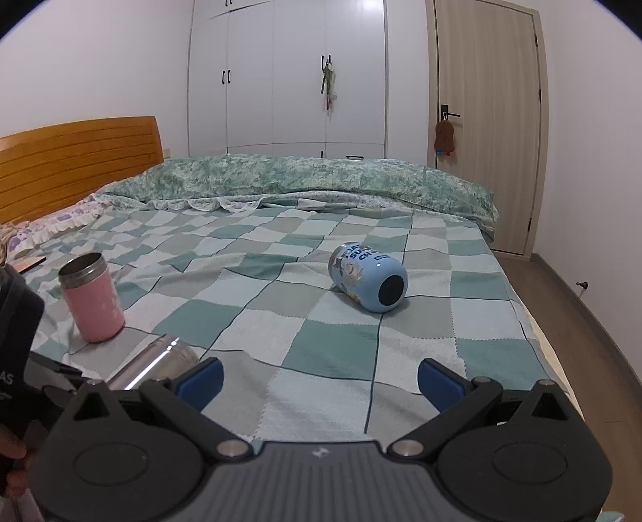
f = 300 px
* **the spot at pixel (327, 81) depth estimate:** 1.77 m
* **folded quilt position in the image:** (321, 180)
